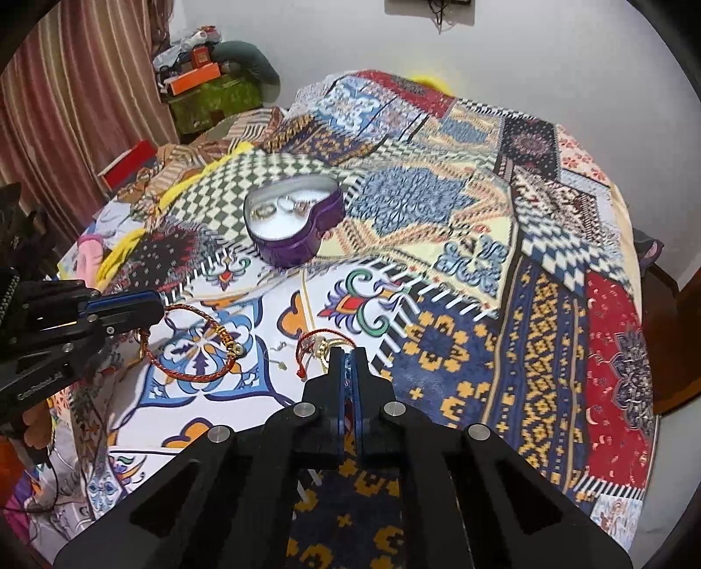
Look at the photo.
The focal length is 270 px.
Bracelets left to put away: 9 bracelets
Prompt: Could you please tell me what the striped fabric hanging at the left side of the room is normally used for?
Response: It is a curtain, normally used to cover a window or doorway for privacy and to block light.

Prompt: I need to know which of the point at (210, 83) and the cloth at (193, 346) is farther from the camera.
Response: the point at (210, 83)

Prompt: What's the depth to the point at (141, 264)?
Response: approx. 26.4 centimeters

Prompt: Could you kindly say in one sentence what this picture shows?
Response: The picture shows black robotic grippers handling bracelets above a bed with a brightly patterned cover, near an open purple container of jewellery.

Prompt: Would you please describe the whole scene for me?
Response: A bed covered with a colourful patchwork-patterned spread fills most of the view, with a purple heart-shaped container and some reddish bracelets near the black grippers. Clothes and assorted items are piled along the left side by a striped curtain. A plain, light-coloured wall stands behind the bed.

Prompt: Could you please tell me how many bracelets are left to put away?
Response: There are 9 bracelets left to put away.

